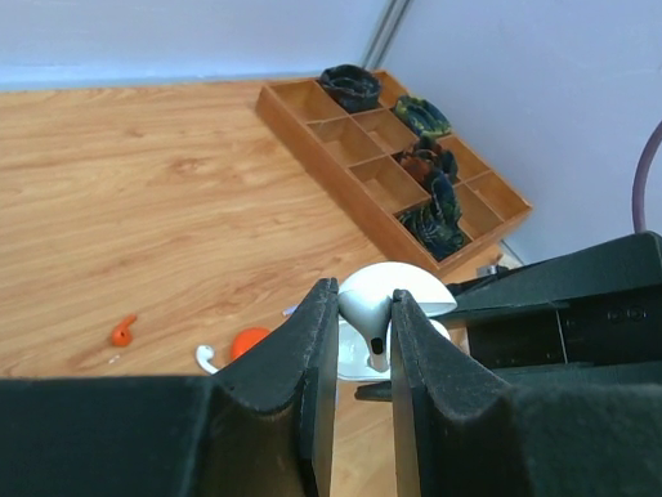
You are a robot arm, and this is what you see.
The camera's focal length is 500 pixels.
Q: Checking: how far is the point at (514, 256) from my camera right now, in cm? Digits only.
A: 80.3
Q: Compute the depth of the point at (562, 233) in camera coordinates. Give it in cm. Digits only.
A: 74.7
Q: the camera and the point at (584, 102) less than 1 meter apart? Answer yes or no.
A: yes
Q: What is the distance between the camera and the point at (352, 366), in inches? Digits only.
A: 6.3
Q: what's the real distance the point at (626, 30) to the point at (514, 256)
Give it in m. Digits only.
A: 0.362
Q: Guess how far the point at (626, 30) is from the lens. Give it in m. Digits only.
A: 0.609
